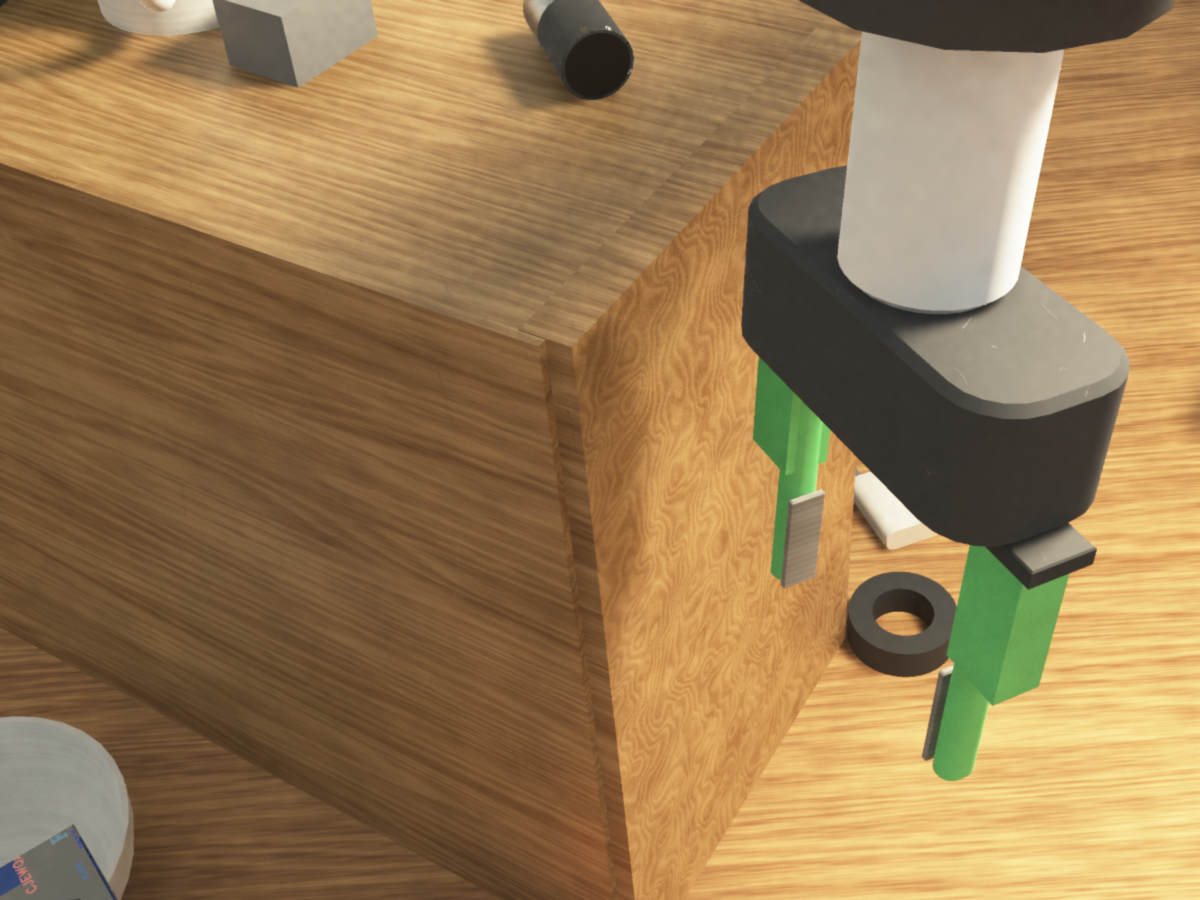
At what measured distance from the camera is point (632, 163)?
47.2cm

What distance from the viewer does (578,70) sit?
1.617 feet

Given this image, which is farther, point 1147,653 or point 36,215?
point 1147,653

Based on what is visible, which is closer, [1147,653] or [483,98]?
[483,98]

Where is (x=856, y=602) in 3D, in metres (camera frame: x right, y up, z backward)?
(0.135, -0.081, -0.769)

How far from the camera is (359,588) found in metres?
0.558

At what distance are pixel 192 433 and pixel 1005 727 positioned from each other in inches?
16.68

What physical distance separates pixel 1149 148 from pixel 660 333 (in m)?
0.774

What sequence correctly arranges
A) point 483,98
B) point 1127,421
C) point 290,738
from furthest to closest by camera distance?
1. point 1127,421
2. point 290,738
3. point 483,98

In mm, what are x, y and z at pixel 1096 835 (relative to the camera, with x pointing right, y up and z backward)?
(232, -180, -680)

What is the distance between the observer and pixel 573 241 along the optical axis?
443mm

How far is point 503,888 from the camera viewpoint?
67.0cm

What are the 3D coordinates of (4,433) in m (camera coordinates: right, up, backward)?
(-0.265, 0.007, -0.649)

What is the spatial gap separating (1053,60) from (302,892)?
0.536m

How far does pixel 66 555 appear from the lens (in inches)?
27.62

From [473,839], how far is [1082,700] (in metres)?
0.316

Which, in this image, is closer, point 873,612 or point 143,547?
point 143,547

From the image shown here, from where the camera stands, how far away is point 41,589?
751 millimetres

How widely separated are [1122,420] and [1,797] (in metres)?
0.660

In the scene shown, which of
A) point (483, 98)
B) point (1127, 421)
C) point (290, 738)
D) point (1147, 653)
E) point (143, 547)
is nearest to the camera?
point (483, 98)

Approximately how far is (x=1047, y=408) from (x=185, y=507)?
38.8 centimetres

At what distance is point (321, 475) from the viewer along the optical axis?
1.702 ft

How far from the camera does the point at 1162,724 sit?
722mm
